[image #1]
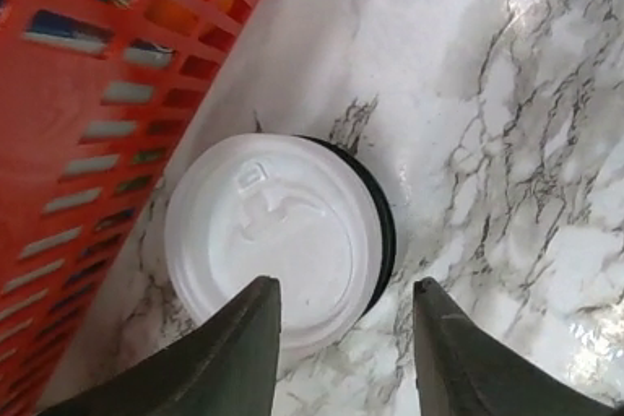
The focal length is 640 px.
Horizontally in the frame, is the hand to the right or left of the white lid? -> right
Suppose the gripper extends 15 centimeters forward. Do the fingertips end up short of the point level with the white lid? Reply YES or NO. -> NO.
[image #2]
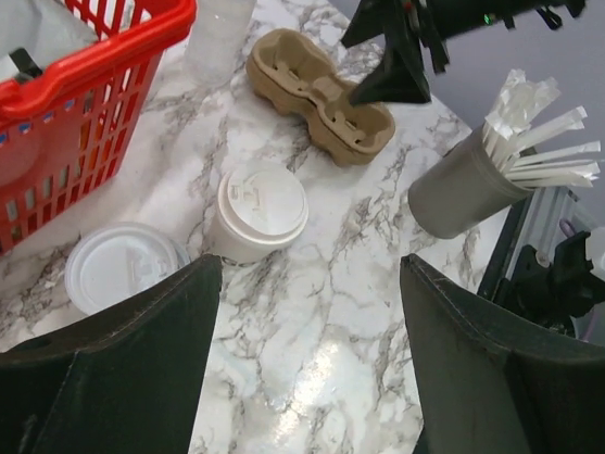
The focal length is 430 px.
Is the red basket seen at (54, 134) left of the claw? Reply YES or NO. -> YES.
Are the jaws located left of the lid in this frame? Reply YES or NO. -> NO.
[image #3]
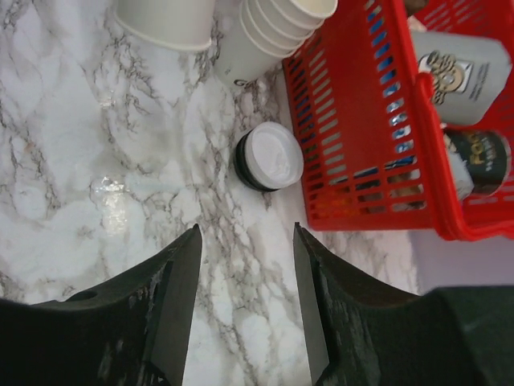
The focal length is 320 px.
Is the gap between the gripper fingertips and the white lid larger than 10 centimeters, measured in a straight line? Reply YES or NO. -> YES.
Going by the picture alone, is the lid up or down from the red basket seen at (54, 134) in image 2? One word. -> down
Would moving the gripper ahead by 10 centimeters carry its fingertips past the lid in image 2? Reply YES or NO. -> NO.
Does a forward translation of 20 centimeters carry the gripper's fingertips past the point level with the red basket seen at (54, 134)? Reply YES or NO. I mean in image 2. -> YES.
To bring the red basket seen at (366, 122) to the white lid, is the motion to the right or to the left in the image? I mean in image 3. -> left
